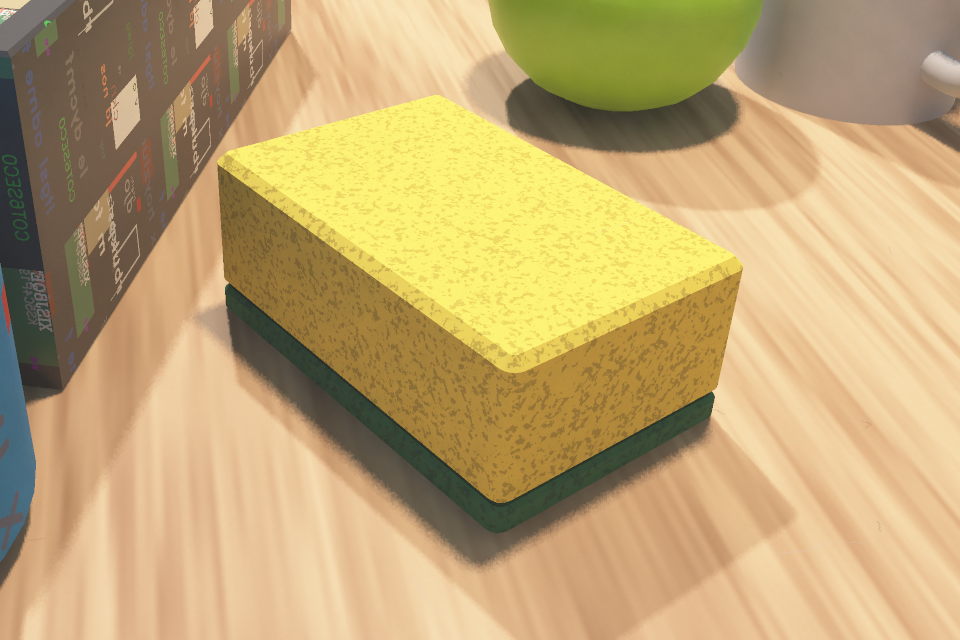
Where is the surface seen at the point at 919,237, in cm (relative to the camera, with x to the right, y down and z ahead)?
(11.3, -2.1, 31.0)

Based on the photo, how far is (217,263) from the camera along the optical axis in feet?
0.91

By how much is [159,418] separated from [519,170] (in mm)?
86

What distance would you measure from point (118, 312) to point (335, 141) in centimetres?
6.0

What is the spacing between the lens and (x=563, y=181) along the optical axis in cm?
24.1

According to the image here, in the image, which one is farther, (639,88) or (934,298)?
(639,88)

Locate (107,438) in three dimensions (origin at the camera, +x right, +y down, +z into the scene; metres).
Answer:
(-0.069, 0.022, 0.223)

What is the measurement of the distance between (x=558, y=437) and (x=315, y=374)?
58 millimetres

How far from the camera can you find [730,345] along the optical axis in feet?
0.86

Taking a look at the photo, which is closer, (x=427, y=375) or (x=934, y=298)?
(x=427, y=375)

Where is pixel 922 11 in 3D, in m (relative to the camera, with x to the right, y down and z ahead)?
(0.129, -0.090, 0.350)

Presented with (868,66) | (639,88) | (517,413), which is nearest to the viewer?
(517,413)

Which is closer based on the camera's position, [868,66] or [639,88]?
[639,88]

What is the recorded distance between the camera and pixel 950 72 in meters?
0.35

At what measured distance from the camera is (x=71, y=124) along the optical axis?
0.22 m

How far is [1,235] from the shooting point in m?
0.21

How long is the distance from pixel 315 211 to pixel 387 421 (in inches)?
1.63

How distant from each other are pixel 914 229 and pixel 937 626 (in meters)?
0.14

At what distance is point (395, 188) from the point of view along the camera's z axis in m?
0.23

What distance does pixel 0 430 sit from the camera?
0.598 ft

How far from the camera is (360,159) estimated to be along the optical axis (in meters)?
0.24

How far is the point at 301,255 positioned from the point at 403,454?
4.2 cm

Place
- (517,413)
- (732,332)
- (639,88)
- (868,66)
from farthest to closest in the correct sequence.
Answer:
(868,66), (639,88), (732,332), (517,413)
